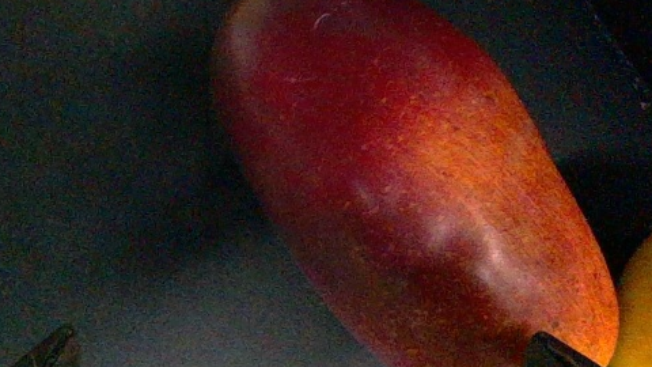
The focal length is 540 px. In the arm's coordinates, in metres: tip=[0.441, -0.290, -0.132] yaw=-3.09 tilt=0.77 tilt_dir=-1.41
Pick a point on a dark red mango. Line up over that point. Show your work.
Dark red mango: at (405, 185)
Where the gripper would land: (303, 351)
Error right in the picture: about 0.020 m
Error up in the picture: about 0.029 m
Picture right, in the arm's axes = (cos(yaw), sin(yaw)) = (cos(-3.09), sin(-3.09)) = (-0.999, -0.052)
Picture up, in the arm's axes = (-sin(yaw), cos(yaw)) = (0.052, -0.999)
Move = error right * picture right + error up * picture up = 0.020 * (-0.999, -0.052) + 0.029 * (0.052, -0.999) = (-0.018, -0.030) m
New position = tip + move = (0.441, -0.290) + (-0.018, -0.030) = (0.423, -0.320) m
Distance to move = sqrt((-0.018)^2 + (-0.030)^2) = 0.035 m
Lined up already (within 0.02 m)? 0.035 >= 0.02, so no
